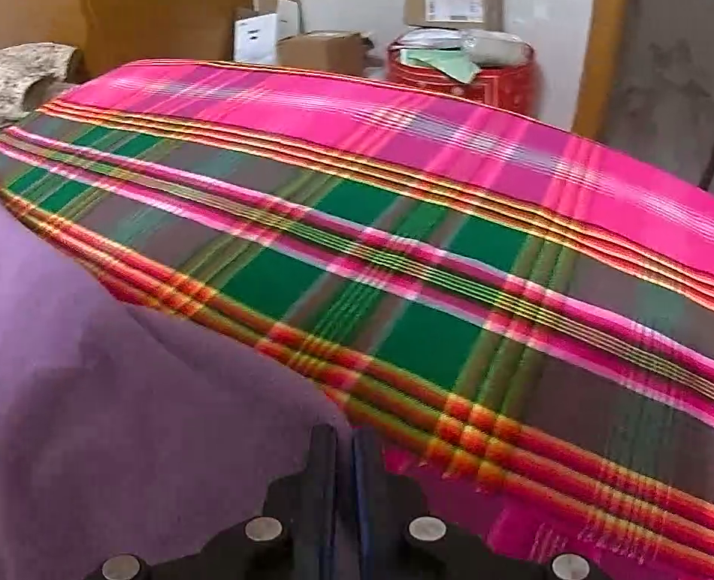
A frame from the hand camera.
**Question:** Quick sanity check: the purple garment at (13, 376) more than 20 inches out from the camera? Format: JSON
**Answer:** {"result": false}

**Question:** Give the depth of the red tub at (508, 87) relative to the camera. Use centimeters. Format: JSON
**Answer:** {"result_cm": 82.8}

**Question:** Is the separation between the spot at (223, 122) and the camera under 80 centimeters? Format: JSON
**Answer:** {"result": true}

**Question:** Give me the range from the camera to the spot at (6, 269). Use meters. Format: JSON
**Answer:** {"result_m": 0.220}

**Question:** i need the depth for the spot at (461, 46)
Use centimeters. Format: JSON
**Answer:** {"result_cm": 82.4}

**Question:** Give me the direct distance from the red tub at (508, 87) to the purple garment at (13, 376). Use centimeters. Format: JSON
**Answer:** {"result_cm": 92.1}

